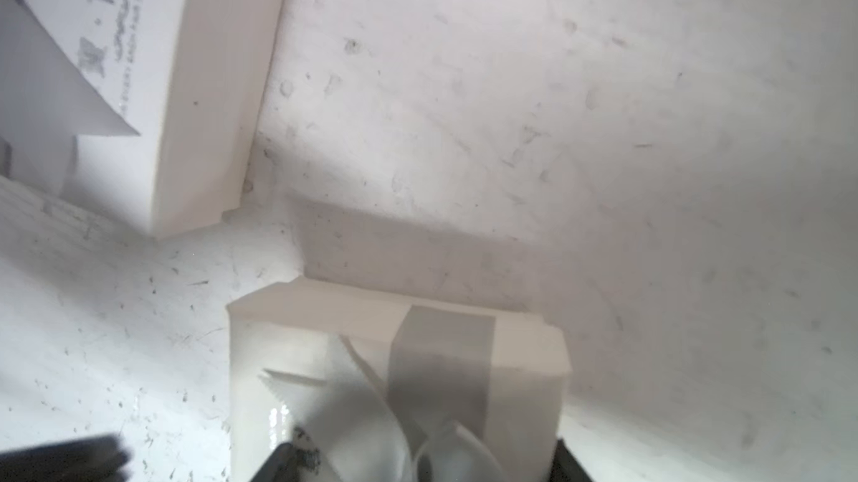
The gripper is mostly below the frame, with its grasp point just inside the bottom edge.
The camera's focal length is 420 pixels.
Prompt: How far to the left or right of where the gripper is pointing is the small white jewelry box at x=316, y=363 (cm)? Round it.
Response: About 2 cm to the left.

